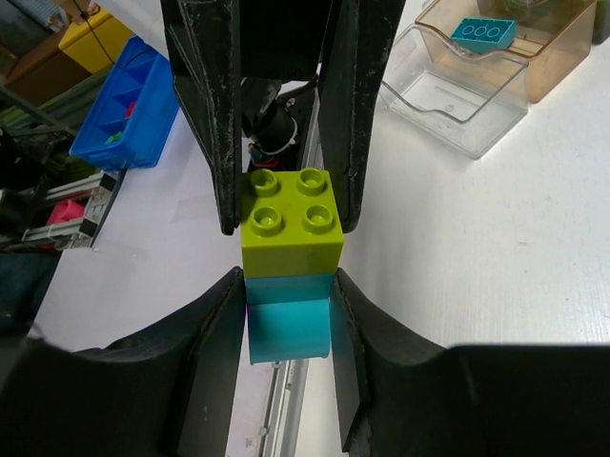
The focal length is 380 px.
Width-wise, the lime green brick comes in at 3.1 centimeters.
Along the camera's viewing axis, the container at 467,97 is 42.6 centimeters out.
